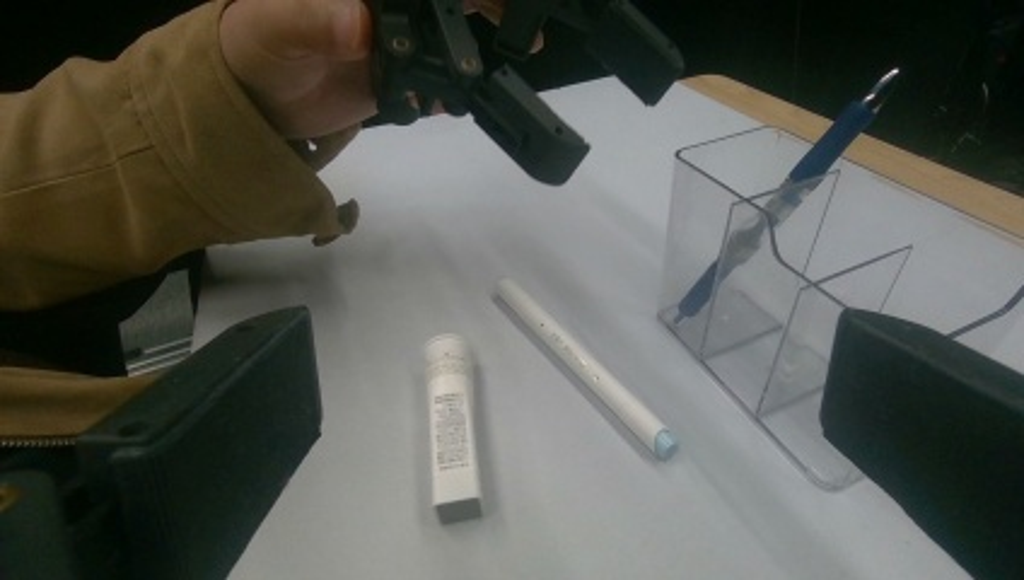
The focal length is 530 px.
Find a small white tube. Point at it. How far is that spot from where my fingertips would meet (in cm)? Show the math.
Where the fingertips would meet: pixel (553, 320), depth ≈ 11.2 cm
Small white tube: pixel (452, 436), depth ≈ 22.6 cm
Forward = object depth − fingertip depth = 22.6 − 11.2 = 11.4 cm
Right of the fingertips ≈ -3.4 cm
Down from the fingertips ≈ 5.7 cm
Distance = √(forward² + right² + down²) = √(11.4² + (-3.4)² + 5.7²) = 13.2 cm
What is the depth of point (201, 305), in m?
0.342
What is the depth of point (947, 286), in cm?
19.9
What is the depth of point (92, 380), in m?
0.307
